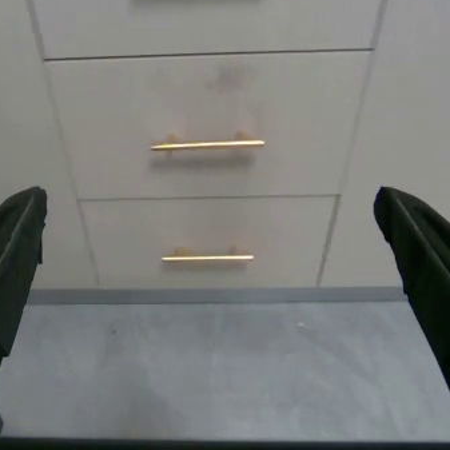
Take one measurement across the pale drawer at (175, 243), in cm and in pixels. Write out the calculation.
Physical size: about 41.6 cm
Edge pixels: (91, 243), (323, 243)
Apparent size = 323 - 91 = 232 px
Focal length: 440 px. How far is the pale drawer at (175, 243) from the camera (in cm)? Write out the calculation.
Depth = focal length * physical size / apparent size = 440 * 41.6 / 232 = 78.9 cm
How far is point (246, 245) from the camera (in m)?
0.79
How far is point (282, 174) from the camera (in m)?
0.68
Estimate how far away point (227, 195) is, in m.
0.71
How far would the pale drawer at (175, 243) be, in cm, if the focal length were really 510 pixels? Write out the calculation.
Depth = focal length * physical size / apparent size = 510 * 41.6 / 232 = 91.4 cm
